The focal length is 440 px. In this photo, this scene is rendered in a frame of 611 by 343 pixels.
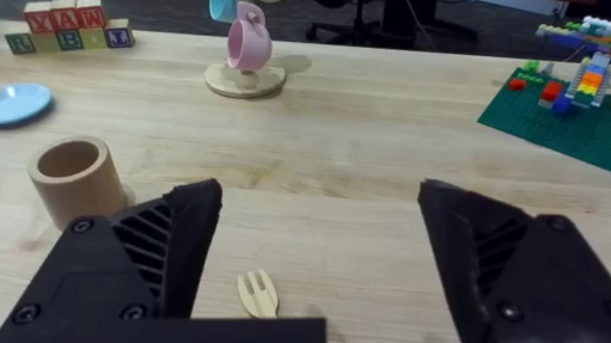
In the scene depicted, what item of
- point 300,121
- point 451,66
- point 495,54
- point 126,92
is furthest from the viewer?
point 495,54

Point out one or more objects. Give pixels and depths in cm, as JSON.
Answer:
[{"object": "fork", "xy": [257, 294], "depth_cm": 32.0}]

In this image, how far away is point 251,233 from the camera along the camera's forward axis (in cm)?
36.8

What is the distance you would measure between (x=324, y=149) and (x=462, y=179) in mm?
139

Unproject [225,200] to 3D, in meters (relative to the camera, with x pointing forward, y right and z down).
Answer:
(0.397, -0.072, 0.026)

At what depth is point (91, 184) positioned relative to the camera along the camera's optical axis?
0.34 meters

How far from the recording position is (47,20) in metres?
0.57

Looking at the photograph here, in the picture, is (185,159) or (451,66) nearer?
(185,159)

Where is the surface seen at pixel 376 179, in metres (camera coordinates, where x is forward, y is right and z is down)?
(0.419, 0.068, 0.008)

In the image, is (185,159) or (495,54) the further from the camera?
(495,54)

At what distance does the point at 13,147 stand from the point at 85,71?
6.18 inches

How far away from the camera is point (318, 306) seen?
1.046ft

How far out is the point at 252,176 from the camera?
0.42m

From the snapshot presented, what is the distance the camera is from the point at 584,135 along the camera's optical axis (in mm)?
474

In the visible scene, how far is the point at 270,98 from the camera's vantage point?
1.717 feet

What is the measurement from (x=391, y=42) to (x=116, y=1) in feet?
7.60

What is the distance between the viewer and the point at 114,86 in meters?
0.54

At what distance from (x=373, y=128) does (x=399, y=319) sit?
230mm
